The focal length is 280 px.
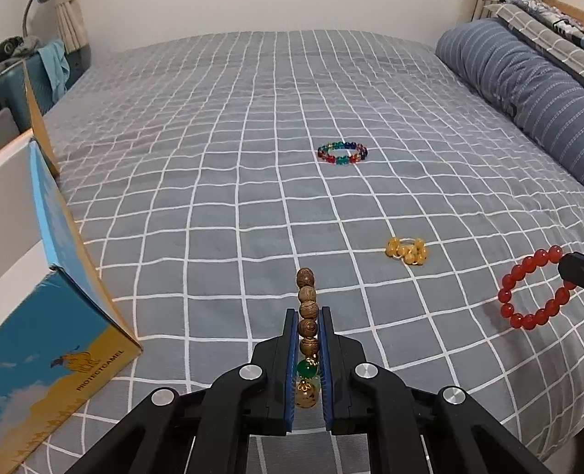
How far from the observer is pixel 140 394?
0.158m

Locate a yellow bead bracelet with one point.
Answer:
(406, 250)

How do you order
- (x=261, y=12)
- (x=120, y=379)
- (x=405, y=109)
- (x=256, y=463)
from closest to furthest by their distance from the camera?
(x=256, y=463), (x=120, y=379), (x=405, y=109), (x=261, y=12)

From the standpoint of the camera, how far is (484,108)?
0.609 metres

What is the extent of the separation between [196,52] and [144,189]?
2.493 ft

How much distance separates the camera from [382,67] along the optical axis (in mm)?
754

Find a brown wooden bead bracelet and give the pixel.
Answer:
(307, 304)

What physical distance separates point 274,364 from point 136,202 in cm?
28.8

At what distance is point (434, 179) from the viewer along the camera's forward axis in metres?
0.331

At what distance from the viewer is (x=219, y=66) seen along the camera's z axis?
714 mm

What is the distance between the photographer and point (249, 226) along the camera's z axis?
0.877ft

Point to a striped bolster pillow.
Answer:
[552,102]

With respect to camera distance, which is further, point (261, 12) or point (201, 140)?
point (261, 12)

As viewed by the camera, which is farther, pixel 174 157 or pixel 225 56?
pixel 225 56

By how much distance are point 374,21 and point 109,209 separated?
118.3 centimetres

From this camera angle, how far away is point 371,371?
0.226ft

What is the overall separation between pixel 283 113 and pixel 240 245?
1.034 ft

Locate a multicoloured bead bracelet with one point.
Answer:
(342,153)

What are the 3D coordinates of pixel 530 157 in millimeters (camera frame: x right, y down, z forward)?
(501, -180, 421)

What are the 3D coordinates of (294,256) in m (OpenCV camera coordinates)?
(0.003, 0.017, 0.245)

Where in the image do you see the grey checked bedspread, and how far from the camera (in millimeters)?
[240, 180], 317 millimeters

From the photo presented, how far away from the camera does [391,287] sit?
0.736 feet
